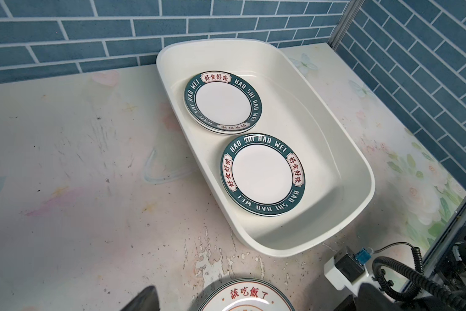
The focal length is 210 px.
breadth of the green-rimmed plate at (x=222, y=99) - 18 cm
